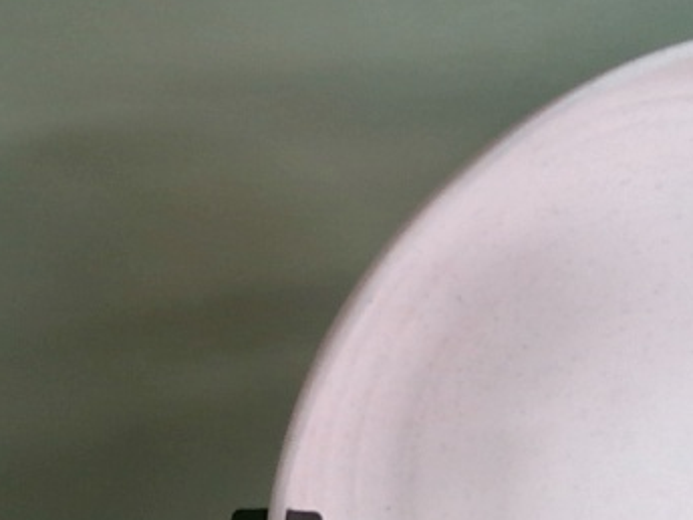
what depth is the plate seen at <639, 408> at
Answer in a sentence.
The distance from the camera to the plate seen at <639, 408> is 19.3 centimetres.

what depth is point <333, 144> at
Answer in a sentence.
The distance from the camera to point <333, 144> is 35.0 centimetres.

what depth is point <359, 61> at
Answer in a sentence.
The distance from the camera to point <359, 61> is 34.7 centimetres.

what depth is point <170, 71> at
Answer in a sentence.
The distance from the camera to point <170, 71> is 31.6 centimetres.

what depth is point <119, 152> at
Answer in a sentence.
The distance from the camera to point <119, 152> is 31.4 centimetres.

